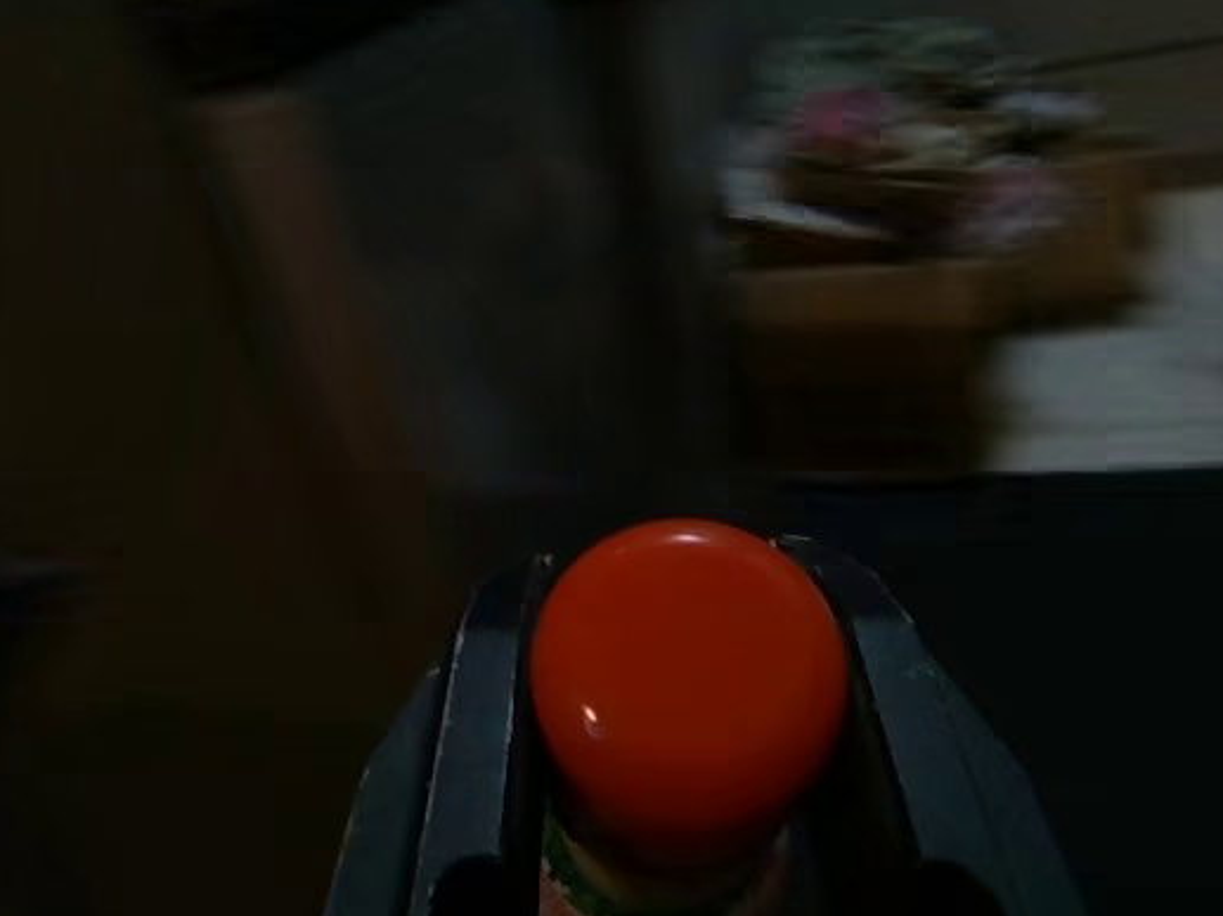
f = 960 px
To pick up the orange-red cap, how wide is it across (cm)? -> ~2.5 cm
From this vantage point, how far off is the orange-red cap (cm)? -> ~7.4 cm
